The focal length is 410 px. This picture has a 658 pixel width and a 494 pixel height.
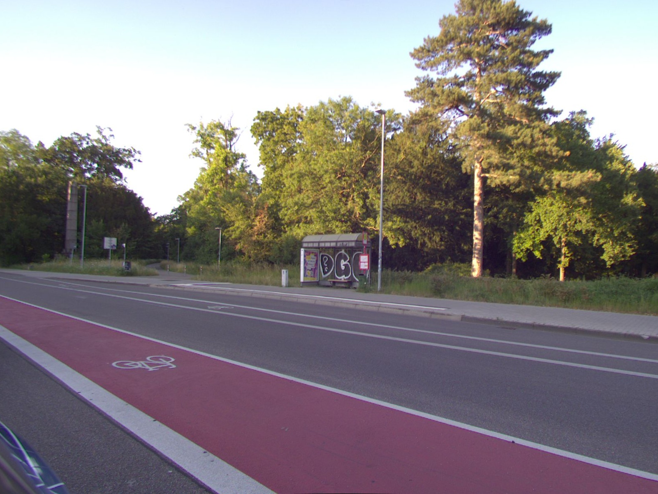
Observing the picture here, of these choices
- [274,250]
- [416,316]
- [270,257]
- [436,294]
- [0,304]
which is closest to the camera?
[416,316]

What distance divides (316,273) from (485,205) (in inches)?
1204

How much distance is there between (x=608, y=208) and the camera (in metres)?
36.2

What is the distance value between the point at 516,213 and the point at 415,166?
12.3 m

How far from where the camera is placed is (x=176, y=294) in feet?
66.9

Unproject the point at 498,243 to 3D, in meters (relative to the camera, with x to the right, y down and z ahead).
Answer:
(23.36, -0.40, 55.48)

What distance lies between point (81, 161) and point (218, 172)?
2345 centimetres

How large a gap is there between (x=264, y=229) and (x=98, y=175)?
37434mm

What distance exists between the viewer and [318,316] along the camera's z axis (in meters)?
12.1

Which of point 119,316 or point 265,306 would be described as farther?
point 265,306

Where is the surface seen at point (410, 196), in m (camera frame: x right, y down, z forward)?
(9.38, -5.55, 46.56)

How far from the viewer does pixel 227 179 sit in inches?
2215

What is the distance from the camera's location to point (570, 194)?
107 feet

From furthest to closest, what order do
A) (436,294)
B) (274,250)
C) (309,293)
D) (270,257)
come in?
(270,257) > (274,250) > (309,293) > (436,294)

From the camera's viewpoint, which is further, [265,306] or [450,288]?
[450,288]

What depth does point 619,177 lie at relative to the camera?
3507cm

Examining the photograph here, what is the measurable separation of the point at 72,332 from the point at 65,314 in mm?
3701

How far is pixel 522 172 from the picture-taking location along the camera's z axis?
31.0 metres

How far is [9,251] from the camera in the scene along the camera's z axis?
55947mm

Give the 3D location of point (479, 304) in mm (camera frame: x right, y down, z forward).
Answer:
(5728, 2115, 15294)

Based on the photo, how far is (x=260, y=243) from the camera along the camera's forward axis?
122ft

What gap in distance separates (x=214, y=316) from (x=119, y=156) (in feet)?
206
